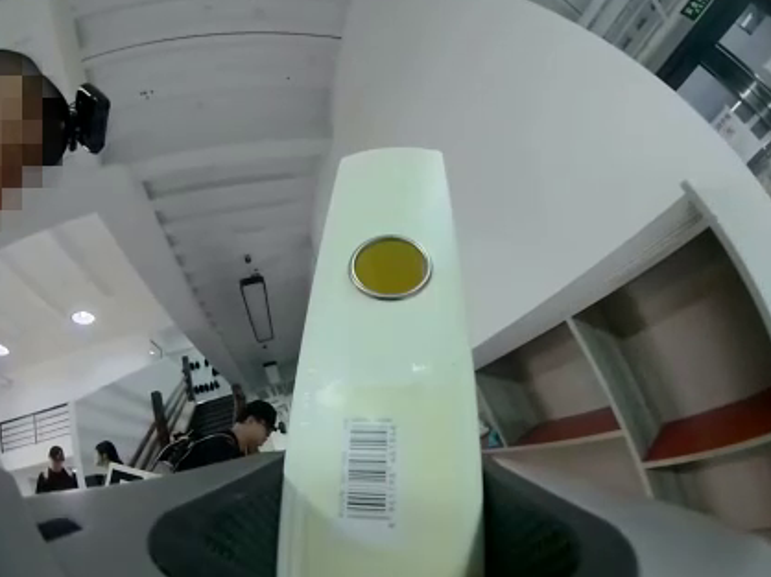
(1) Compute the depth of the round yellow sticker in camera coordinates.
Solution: 10.3 cm
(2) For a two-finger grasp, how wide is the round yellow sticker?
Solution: 3.1 cm
